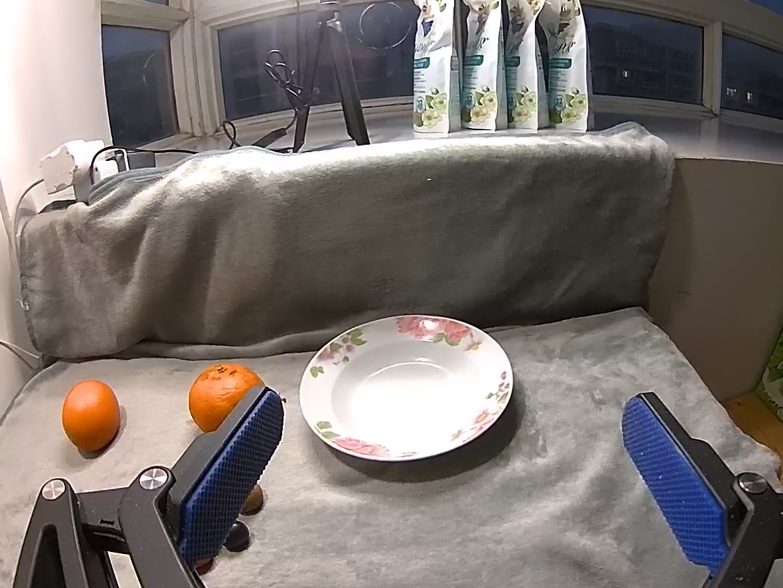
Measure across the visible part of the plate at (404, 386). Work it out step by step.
Real size: about 17.6 cm
Edges: (300, 402), (512, 373)
Apparent size = sqrt((512 - 300)^2 + (402 - 373)^2) = 214 px
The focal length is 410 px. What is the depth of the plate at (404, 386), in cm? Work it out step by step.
Depth = focal length * real size / apparent size = 410 * 17.6 / 214 = 33.7 cm
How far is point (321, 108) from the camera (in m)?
1.04
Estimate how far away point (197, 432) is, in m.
0.30
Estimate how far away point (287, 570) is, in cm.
19.9
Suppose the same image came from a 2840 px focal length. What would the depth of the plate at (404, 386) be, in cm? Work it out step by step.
Depth = focal length * real size / apparent size = 2840 * 17.6 / 214 = 233.6 cm
